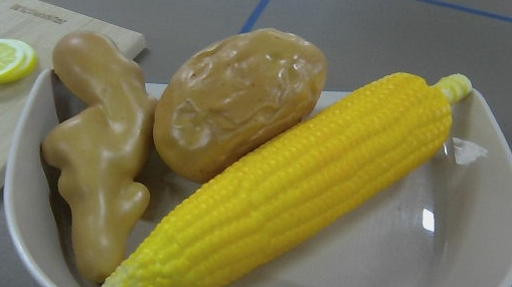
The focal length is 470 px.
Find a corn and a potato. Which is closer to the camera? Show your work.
Corn: at (278, 196), depth ≈ 18.7 cm
Potato: at (252, 83), depth ≈ 22.2 cm
Compare the depths: 18.7 < 22.2
Closer to the camera: corn
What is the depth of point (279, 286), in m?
0.210
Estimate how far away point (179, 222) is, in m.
0.186
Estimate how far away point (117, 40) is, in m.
0.483
